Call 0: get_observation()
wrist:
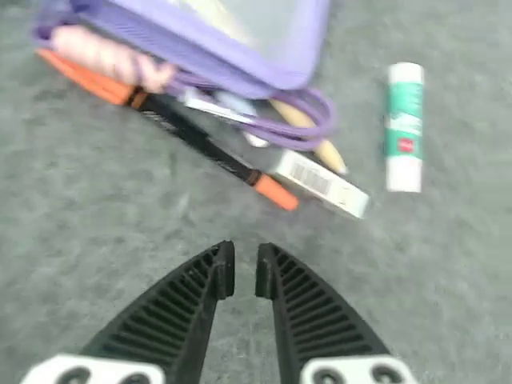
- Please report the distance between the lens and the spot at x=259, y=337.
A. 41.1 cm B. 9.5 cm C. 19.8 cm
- C. 19.8 cm
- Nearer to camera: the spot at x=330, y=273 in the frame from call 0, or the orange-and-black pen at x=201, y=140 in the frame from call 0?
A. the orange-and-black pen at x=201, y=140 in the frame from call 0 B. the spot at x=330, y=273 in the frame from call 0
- A. the orange-and-black pen at x=201, y=140 in the frame from call 0
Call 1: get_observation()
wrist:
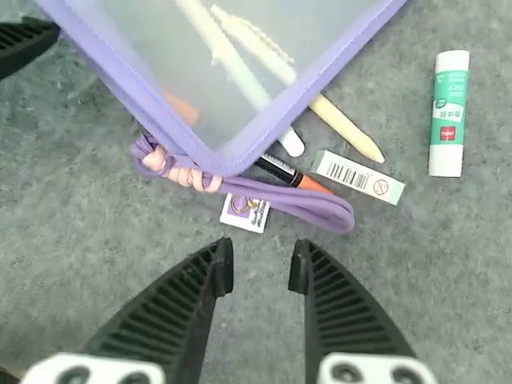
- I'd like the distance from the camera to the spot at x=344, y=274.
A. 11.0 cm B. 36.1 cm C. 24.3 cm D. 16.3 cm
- A. 11.0 cm
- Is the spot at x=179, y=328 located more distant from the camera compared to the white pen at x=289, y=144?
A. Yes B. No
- B. No
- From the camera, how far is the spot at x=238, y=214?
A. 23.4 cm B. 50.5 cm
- A. 23.4 cm
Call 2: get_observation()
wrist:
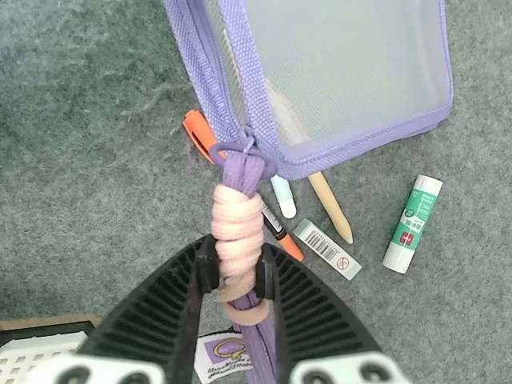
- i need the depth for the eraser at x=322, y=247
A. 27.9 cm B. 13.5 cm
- A. 27.9 cm
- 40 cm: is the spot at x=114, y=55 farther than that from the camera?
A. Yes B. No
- B. No
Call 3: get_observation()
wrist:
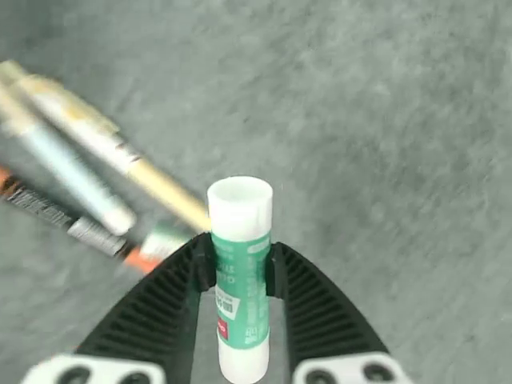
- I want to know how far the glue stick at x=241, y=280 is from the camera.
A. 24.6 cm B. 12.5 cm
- B. 12.5 cm
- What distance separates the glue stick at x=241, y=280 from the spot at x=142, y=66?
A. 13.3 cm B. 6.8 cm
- A. 13.3 cm
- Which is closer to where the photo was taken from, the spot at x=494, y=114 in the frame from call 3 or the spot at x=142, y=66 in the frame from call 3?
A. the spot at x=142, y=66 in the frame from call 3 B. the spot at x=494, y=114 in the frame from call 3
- A. the spot at x=142, y=66 in the frame from call 3
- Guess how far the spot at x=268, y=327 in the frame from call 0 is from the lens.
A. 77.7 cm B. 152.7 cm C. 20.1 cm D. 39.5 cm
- C. 20.1 cm
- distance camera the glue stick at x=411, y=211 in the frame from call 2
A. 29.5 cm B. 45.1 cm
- A. 29.5 cm
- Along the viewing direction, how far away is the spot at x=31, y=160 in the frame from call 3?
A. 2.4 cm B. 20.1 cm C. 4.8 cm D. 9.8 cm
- B. 20.1 cm
